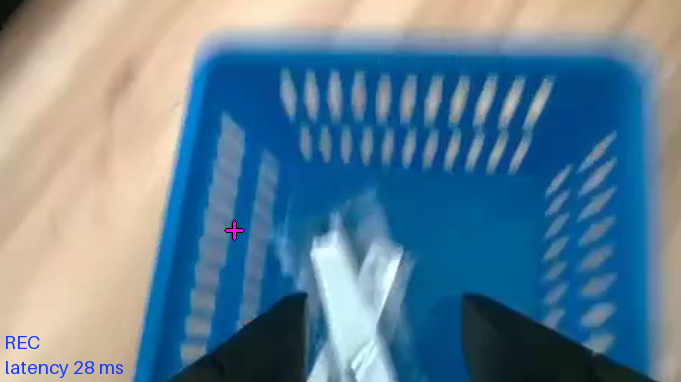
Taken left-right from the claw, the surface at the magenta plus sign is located 4.2 cm to the left.
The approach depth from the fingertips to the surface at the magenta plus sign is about 3.9 cm.
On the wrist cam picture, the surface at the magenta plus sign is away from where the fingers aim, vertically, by 0.7 cm up.
